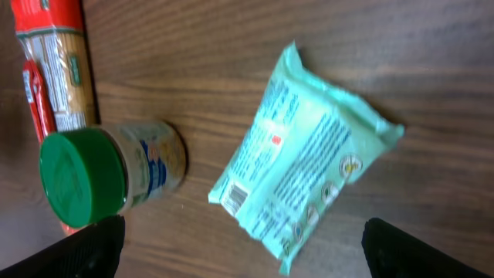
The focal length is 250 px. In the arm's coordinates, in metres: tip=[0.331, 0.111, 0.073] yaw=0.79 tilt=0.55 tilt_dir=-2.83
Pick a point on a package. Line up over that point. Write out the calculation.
Package: at (49, 18)
Going straight down, the gripper lands at: (304, 170)
Gap right in the image ≈ -0.248 m
Gap up in the image ≈ 0.120 m
Image right, in the arm's axes = (cos(yaw), sin(yaw)) = (cos(0.79), sin(0.79)) = (0.704, 0.710)
Image up, in the arm's axes = (-sin(yaw), cos(yaw)) = (-0.710, 0.704)
Move = gap right * image right + gap up * image up = -0.248 * (0.704, 0.710) + 0.120 * (-0.710, 0.704) = (-0.260, -0.092) m
New position = tip + move = (0.331, 0.111) + (-0.260, -0.092) = (0.071, 0.019) m
Length of the move = sqrt((-0.260)^2 + (-0.092)^2) = 0.276 m
Already lined up (within 0.02 m)? 0.276 >= 0.02, so no
